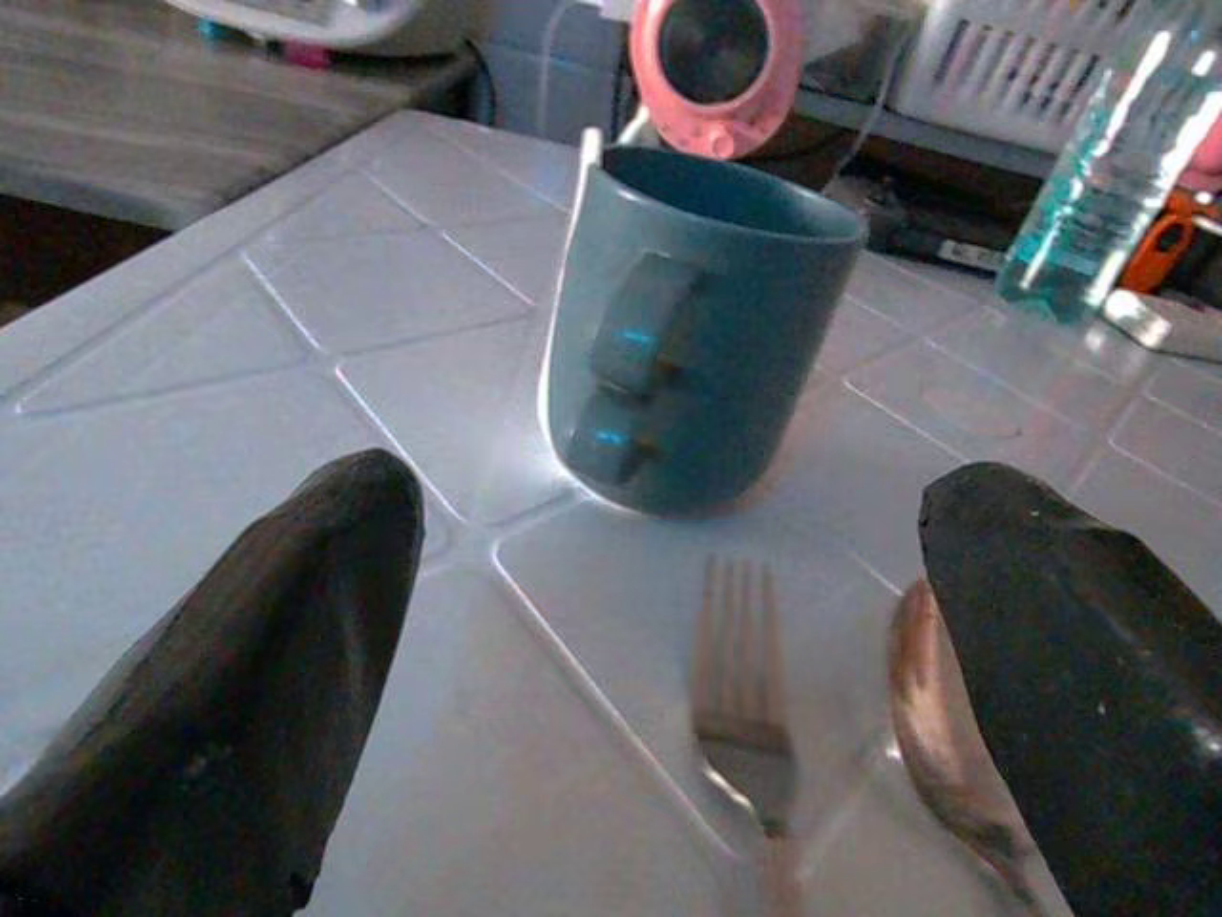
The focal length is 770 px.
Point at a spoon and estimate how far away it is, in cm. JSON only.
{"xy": [946, 736], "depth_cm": 16.1}
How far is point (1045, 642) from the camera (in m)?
0.07
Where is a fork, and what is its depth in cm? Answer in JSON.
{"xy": [747, 698], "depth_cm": 17.4}
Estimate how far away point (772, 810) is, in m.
0.15
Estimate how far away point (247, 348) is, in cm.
25.5
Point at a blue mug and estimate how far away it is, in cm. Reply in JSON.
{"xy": [697, 327], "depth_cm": 18.7}
